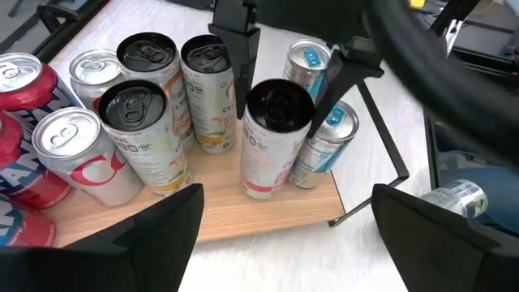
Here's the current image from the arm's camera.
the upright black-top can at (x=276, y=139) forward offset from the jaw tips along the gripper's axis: 101 millimetres.
